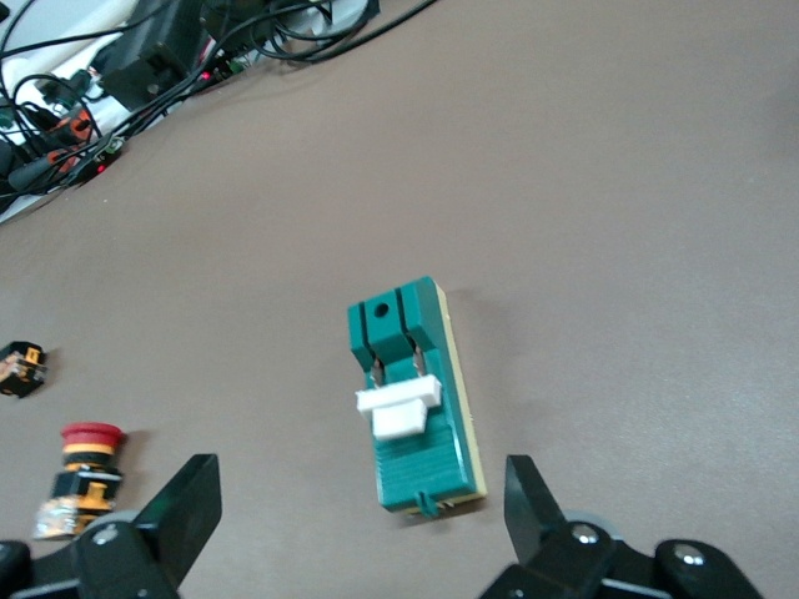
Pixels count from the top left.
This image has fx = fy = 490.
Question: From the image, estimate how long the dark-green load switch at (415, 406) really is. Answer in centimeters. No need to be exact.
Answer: approx. 11 cm

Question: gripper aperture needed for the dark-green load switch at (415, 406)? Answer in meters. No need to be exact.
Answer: approx. 0.05 m

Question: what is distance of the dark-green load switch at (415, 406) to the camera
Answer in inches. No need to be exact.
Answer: approx. 9 in

